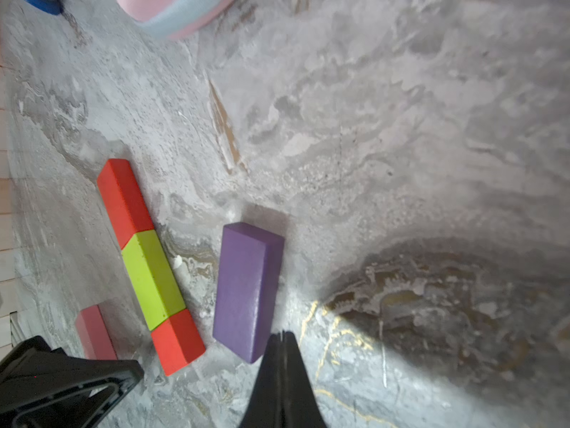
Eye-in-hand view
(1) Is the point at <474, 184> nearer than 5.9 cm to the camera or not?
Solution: No
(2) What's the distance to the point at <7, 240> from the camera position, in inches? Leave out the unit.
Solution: 18.0
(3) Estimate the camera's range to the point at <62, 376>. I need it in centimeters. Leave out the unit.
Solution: 15.0
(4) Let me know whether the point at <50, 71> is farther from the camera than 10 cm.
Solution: Yes
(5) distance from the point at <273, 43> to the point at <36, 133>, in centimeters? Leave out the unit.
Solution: 38.0
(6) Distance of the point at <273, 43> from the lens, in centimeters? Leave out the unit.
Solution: 11.4
